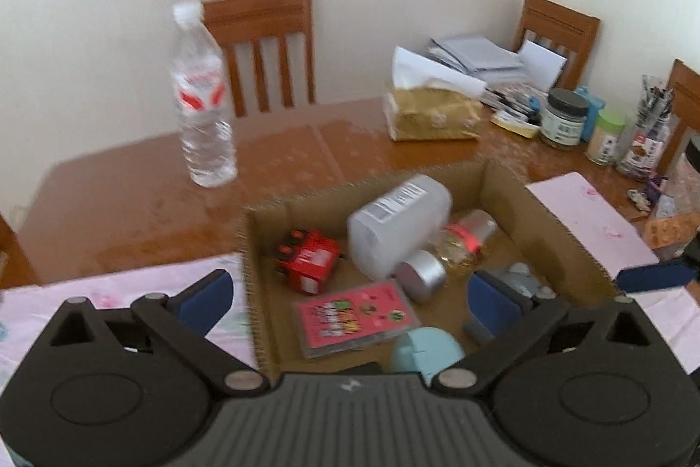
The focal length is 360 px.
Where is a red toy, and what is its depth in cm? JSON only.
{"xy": [307, 256], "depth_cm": 28.6}
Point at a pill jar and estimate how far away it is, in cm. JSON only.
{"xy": [564, 116], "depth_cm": 46.6}
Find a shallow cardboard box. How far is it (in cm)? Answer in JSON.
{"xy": [531, 237], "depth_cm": 30.2}
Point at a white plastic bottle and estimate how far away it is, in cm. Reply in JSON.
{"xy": [204, 105], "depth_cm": 36.7}
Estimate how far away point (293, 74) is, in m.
1.152
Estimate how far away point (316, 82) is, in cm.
124.8
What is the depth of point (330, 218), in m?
0.322
